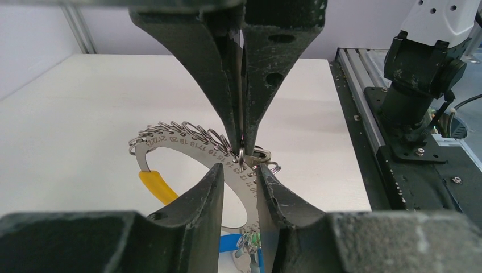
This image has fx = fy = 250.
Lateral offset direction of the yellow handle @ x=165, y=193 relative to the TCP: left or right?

Left.

